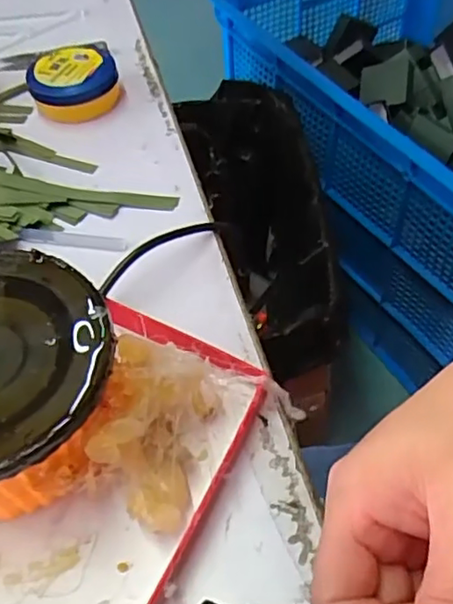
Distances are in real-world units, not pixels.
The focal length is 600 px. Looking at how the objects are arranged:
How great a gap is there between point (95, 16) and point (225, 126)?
1.366 ft

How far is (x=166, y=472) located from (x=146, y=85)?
358 mm

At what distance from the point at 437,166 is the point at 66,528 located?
65.6 cm

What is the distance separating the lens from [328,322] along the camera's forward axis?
2.417 ft

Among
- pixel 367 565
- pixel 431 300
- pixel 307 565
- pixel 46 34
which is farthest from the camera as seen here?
pixel 431 300

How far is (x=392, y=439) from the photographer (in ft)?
0.715

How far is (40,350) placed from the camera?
27.3 cm

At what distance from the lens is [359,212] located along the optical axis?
989mm

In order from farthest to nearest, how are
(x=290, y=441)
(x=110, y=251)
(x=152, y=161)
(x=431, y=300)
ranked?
(x=431, y=300), (x=152, y=161), (x=110, y=251), (x=290, y=441)

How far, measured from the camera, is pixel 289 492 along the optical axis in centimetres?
30.5

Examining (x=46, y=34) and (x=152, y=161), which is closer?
(x=152, y=161)

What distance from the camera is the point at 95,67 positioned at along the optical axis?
1.600 ft

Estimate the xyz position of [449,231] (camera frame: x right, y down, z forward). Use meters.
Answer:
(0.308, -0.097, 0.821)

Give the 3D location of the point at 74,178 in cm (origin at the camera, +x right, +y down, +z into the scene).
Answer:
(-11.4, -9.3, 45.4)

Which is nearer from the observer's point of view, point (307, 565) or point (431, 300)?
point (307, 565)

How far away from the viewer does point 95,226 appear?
1.382 ft

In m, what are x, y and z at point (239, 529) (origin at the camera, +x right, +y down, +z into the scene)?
(0.006, 0.110, 0.298)

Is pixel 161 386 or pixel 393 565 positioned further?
pixel 161 386

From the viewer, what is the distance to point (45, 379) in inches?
10.44

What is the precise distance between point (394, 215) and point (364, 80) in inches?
14.61

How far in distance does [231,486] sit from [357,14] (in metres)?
1.236

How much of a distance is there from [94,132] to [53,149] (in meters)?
0.036

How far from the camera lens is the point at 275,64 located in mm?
995
